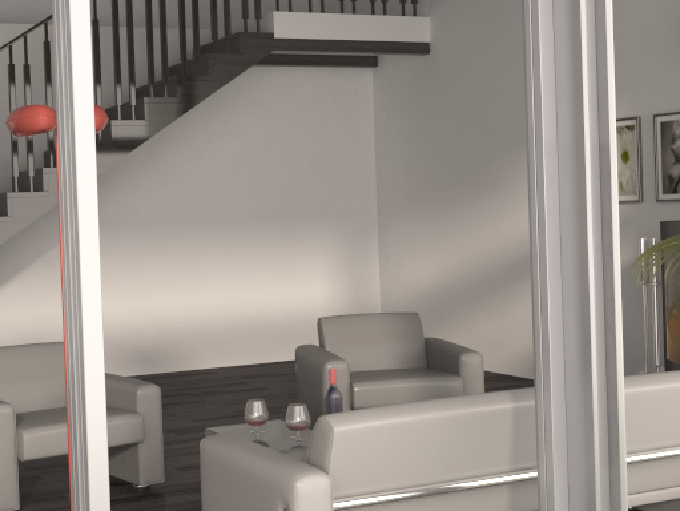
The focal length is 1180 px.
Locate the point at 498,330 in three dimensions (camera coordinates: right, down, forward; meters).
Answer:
(1.27, 0.60, 9.65)

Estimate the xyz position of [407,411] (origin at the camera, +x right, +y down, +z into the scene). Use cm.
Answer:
(23, 53, 405)

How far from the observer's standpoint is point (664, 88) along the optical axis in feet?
26.0

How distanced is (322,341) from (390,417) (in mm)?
3317

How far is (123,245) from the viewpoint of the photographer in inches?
394

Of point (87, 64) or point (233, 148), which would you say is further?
point (233, 148)

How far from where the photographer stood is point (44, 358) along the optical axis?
246 inches

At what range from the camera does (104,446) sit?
3.02m

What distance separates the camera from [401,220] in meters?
10.8

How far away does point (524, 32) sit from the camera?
3.91 m

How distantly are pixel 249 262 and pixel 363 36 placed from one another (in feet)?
7.39

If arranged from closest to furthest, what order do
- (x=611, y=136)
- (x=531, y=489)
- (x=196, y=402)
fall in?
(x=611, y=136)
(x=531, y=489)
(x=196, y=402)

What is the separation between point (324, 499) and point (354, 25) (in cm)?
664

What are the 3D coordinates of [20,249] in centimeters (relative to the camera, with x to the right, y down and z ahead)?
(-264, -5, 958)

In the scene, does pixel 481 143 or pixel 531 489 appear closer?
pixel 531 489

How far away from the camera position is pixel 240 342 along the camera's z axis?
34.6 ft

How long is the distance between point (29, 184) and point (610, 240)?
5832mm

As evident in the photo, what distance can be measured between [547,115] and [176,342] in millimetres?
6922

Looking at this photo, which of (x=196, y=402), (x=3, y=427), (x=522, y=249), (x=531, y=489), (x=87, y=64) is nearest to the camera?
(x=87, y=64)

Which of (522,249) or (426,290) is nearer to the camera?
(522,249)

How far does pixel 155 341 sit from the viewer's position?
10167mm

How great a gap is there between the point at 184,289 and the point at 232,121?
61.3 inches

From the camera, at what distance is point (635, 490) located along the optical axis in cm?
468
